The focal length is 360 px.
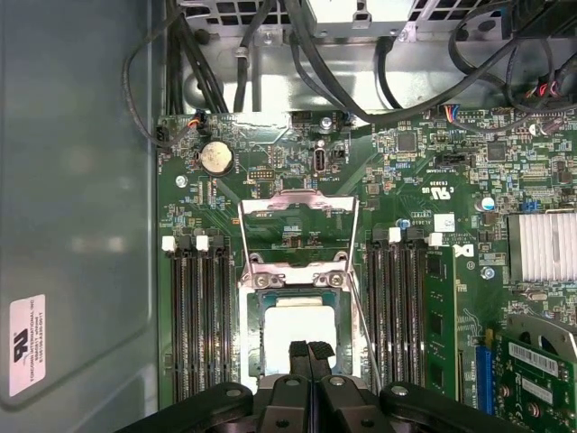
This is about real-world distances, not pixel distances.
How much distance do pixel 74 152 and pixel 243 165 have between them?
0.346 feet

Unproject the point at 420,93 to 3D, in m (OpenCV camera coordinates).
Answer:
(0.093, -0.088, 0.246)

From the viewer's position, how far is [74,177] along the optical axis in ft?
0.48

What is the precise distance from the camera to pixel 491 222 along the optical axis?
0.23 meters

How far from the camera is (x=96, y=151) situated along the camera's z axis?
164mm

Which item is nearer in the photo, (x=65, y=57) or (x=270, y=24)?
(x=65, y=57)

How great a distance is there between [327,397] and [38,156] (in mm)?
124

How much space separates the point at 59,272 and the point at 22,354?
1.22 inches

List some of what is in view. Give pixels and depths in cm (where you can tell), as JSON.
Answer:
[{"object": "cpu cover", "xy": [297, 204], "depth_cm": 22.8}, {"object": "thin wire lever", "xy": [366, 332]}]

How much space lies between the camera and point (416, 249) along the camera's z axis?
223mm

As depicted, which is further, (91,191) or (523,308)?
(523,308)

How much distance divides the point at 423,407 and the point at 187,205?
0.587 ft

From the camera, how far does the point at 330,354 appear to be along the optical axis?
140 millimetres

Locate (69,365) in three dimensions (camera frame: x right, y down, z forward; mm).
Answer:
(-87, 58, 142)

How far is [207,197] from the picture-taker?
231mm

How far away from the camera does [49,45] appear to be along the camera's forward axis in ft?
0.42

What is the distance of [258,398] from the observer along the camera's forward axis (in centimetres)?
10.7

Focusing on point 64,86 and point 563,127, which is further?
point 563,127
